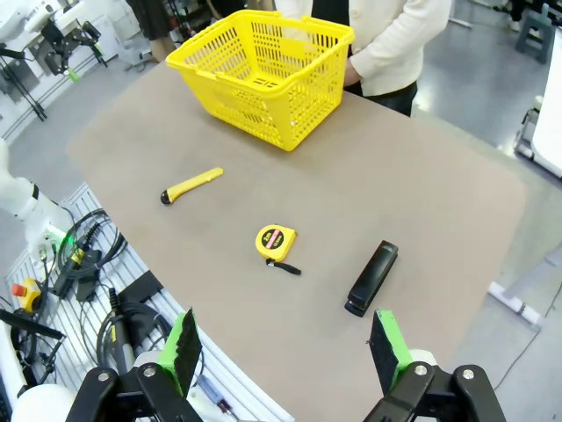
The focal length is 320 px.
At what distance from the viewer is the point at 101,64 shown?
340.3 centimetres

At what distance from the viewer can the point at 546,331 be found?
1072 mm

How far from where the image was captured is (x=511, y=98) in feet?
5.95

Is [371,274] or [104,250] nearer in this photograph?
[371,274]

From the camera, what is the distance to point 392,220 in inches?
20.77

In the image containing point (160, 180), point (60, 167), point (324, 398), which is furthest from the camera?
point (60, 167)

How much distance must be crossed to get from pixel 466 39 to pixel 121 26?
12.503 ft

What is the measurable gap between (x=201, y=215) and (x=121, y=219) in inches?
8.17

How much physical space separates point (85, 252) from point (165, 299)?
1.087ft

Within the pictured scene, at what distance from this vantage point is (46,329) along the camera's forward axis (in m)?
0.55

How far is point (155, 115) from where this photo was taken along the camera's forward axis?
83.3 cm

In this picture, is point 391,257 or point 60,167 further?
point 60,167

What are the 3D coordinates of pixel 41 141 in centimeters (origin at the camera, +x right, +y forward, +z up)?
(-268.9, 278.8, 87.2)

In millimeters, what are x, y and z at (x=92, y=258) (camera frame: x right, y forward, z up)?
(-531, 786, -110)

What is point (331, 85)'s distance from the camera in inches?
23.61

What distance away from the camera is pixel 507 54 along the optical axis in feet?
6.82

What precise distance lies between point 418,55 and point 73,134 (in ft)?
10.24

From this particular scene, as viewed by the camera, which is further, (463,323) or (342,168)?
(342,168)

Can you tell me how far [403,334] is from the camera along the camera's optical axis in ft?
1.41

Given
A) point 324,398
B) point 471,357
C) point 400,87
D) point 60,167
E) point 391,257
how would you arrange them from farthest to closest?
point 60,167 > point 471,357 > point 400,87 > point 391,257 > point 324,398

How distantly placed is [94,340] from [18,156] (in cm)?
361.2

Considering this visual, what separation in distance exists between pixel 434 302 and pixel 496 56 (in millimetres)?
2801

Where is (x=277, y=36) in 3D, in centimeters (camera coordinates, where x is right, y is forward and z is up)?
(-1.0, 67.2, 43.4)
